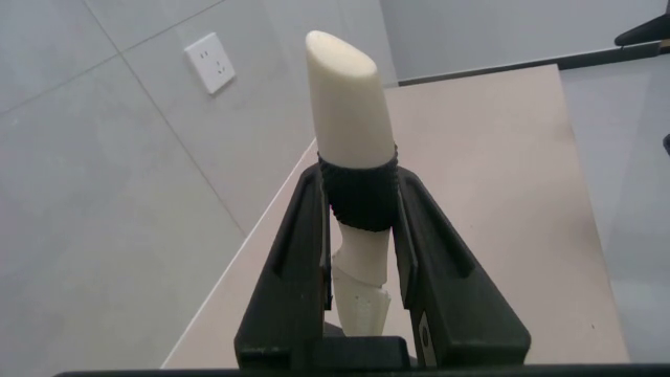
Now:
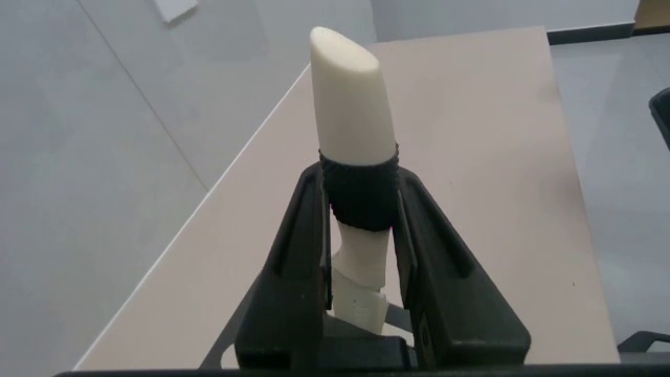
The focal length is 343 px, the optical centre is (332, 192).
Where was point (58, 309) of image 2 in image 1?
[123, 349]
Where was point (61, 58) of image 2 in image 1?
[129, 135]
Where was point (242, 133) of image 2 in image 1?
[275, 180]
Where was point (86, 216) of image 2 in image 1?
[146, 266]
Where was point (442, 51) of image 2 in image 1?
[458, 94]
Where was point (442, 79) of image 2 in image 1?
[459, 121]
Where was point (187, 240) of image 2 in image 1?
[229, 283]
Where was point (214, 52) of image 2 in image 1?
[249, 113]
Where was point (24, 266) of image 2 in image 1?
[99, 312]
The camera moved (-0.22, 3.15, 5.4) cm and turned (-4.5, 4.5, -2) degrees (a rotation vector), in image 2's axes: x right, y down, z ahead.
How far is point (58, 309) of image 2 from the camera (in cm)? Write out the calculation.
Same point in image 1: (123, 349)
Lens distortion: small
Corrected for the turn = (123, 349) rotated by (4.5, -4.5, 2) degrees = (87, 317)
Shift in x = 87 - 58 = 29 px
Pixels from centre = 87 - 332 = -245 px
Depth = (focal length * move right - pixels from centre * move ahead) / shift = (343 * (-0.22) - (-245) * 5.4) / 29 = (-75.46 - (-1323)) / 29 = 1247.54 / 29 = 43.0 cm
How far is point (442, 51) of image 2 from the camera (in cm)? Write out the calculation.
Same point in image 1: (458, 94)
Lens distortion: small
Corrected for the turn = (458, 94) rotated by (4.5, -4.5, 2) degrees = (435, 71)
Shift in y = 71 - 51 = 20 px
Pixels from centre = 71 - 192 = -121 px
Depth = (focal length * move down - pixels from centre * move ahead) / shift = (343 * 3.15 - (-121) * 5.4) / 20 = (1080.45 - (-653.4)) / 20 = 1733.85 / 20 = 86.7 cm
